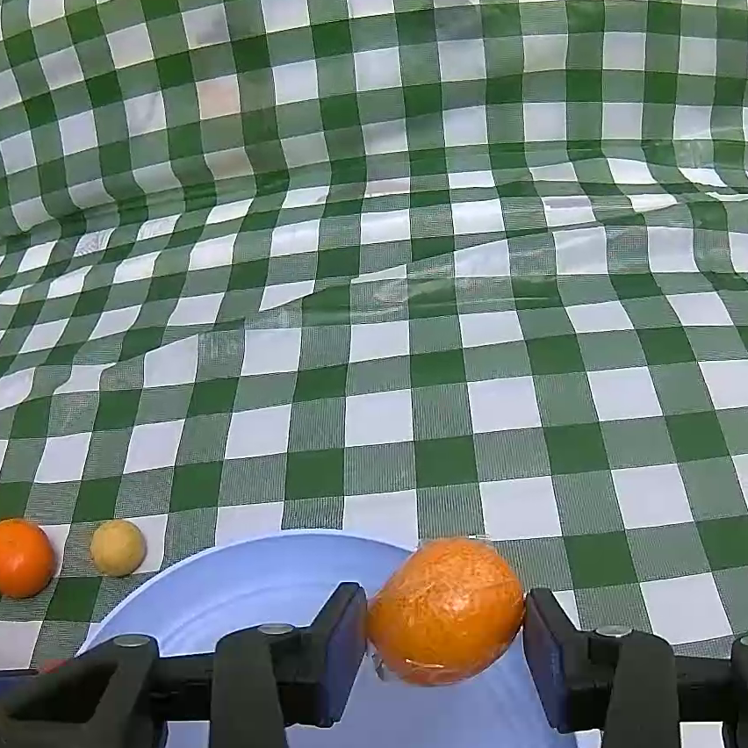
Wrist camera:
If the wrist camera were aimed at the orange at pixel [444, 617], which way should it pan to aim at the yellow fruit at pixel [118, 546], left or right?
Answer:
left
If the yellow fruit at pixel [118, 546] were shoved sideways into the orange at pixel [444, 617], which side of the yellow fruit at pixel [118, 546] would take the hit, left or right, as the camera sees it?
Answer:
right
